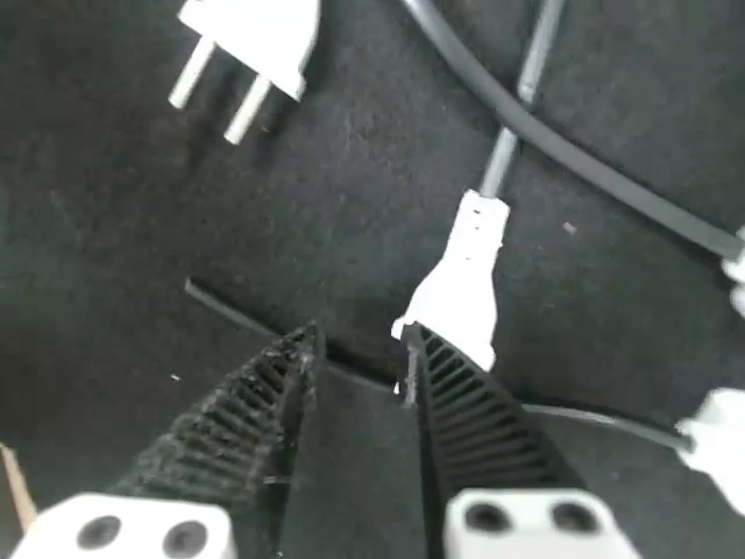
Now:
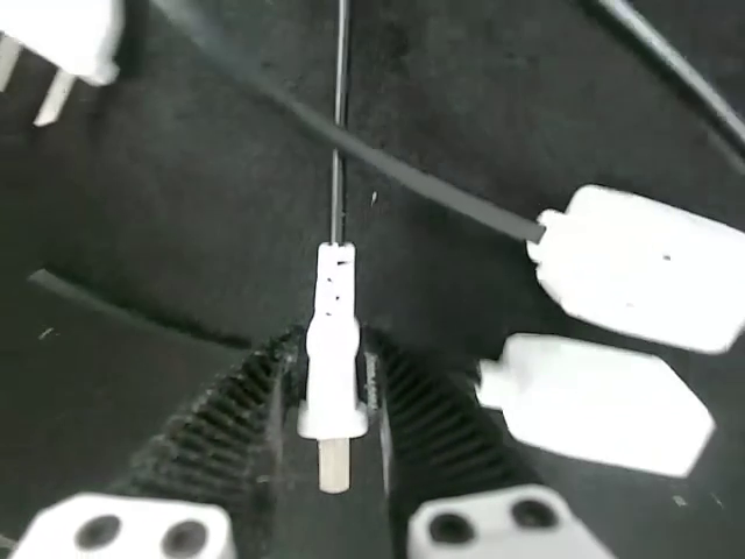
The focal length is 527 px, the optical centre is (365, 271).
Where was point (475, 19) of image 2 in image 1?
[723, 21]
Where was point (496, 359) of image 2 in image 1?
[691, 413]
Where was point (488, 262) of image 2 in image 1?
[699, 303]
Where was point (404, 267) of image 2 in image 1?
[597, 307]
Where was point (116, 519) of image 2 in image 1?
on the gripper
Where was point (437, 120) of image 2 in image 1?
[662, 137]
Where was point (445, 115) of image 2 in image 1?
[673, 132]
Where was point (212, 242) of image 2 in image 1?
[373, 277]
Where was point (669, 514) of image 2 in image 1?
out of view
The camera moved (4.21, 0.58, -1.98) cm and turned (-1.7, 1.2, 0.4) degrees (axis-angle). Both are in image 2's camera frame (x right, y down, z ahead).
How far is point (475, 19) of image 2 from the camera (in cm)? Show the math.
In image 1: (723, 21)
Lens distortion: small
Without the rotation = (723, 21) rotated by (1.7, -1.2, -0.4) degrees = (710, 3)
Parallax in x = 710 - 475 = 235 px
Pixels from centre = 710 - 365 = 345 px
Depth = (focal length · move right - pixels from centre · move ahead) / parallax = (527 · 4.21 - 345 · (-1.98)) / 235 = (2218.67 - (-683.1)) / 235 = 2901.77 / 235 = 12.3 cm
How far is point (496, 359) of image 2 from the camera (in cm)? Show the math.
In image 1: (691, 413)
Lens distortion: small
Without the rotation = (691, 413) rotated by (1.7, -1.2, -0.4) degrees = (675, 393)
Parallax in x = 675 - 496 = 179 px
Pixels from centre = 675 - 365 = 310 px
Depth = (focal length · move right - pixels from centre · move ahead) / parallax = (527 · 4.21 - 310 · (-1.98)) / 179 = (2218.67 - (-613.8)) / 179 = 2832.47 / 179 = 15.8 cm
